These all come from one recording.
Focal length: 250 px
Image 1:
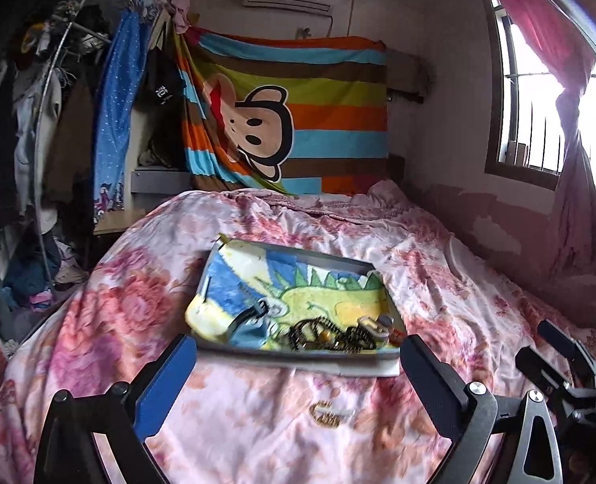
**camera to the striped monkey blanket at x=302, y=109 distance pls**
Roughly 151.4 centimeters from the viewpoint.

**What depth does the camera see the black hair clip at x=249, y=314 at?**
That's 30.6 centimeters.

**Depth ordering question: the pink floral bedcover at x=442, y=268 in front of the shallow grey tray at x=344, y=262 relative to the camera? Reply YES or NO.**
NO

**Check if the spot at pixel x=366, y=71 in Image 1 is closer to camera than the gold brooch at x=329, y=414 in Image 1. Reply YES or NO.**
NO

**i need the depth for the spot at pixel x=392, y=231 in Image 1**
Looks like 124.2 centimeters.

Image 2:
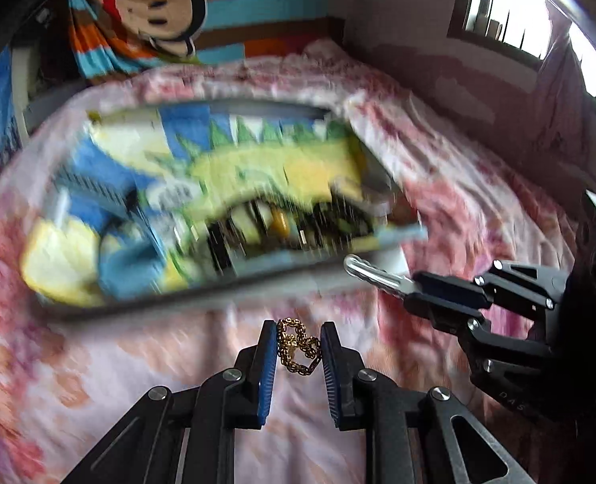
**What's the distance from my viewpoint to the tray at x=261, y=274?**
Depth: 17.1 centimeters.

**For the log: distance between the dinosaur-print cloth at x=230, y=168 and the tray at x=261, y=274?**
I get 13.4 centimeters.

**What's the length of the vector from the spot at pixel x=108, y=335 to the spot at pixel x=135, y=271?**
It comes to 5.0 centimeters.

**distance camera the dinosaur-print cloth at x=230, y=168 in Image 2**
That's 24.6 centimeters.

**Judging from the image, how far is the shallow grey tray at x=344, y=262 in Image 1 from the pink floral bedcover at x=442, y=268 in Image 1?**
I get 54.5 centimeters.

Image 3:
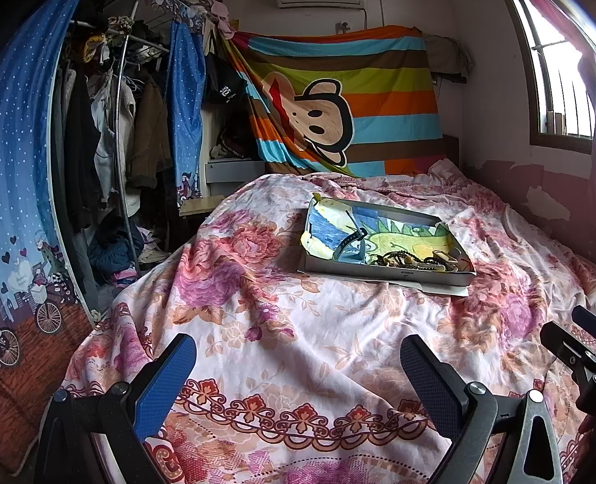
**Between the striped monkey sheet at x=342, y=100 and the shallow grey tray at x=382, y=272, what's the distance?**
Around 157.5 centimeters, point to point.

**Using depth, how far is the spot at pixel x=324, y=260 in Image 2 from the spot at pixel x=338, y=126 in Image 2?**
That's roughly 22.6 centimeters.

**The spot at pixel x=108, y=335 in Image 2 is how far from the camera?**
The depth is 12.1 centimeters.

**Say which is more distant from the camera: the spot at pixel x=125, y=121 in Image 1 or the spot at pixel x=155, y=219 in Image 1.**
My answer is the spot at pixel x=125, y=121 in Image 1.

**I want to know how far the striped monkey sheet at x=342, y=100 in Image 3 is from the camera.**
Looks like 154.1 centimeters.

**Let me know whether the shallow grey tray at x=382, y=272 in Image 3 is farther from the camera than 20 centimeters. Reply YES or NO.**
YES

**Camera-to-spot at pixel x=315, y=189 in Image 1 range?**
Depth: 170.8 centimeters.

